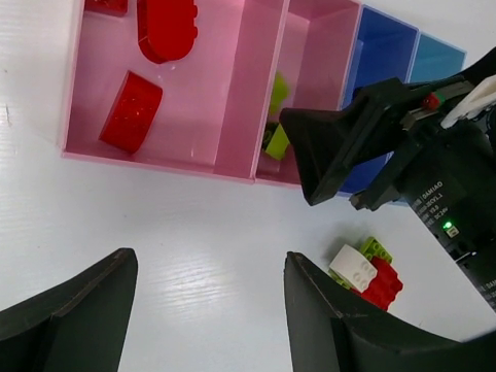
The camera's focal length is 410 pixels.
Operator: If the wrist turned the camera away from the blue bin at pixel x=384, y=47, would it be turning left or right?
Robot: left
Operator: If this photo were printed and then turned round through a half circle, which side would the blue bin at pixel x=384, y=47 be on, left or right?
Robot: left
